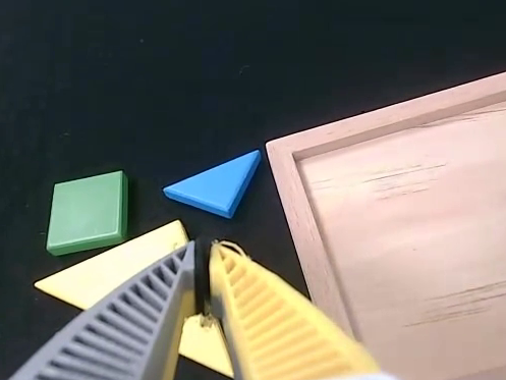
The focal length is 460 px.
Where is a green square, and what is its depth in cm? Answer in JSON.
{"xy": [89, 211], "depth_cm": 20.4}
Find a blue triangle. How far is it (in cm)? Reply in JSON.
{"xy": [219, 184], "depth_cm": 20.1}
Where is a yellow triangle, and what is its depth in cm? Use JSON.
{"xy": [117, 267], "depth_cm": 18.7}
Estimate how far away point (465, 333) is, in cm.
15.6
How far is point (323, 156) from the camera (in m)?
0.203
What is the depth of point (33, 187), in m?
0.229
